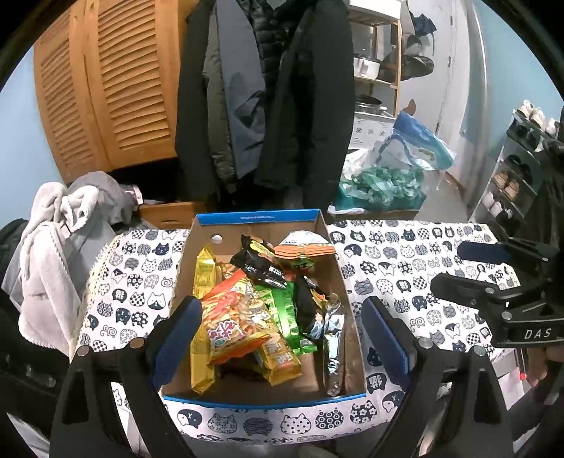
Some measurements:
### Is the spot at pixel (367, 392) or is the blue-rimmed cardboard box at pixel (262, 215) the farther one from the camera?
blue-rimmed cardboard box at pixel (262, 215)

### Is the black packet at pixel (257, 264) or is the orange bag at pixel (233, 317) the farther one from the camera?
black packet

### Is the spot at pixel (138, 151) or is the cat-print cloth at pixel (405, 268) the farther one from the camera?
spot at pixel (138, 151)

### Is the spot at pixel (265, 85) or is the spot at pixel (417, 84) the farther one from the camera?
spot at pixel (417, 84)

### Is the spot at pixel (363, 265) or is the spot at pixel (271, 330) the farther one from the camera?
spot at pixel (363, 265)

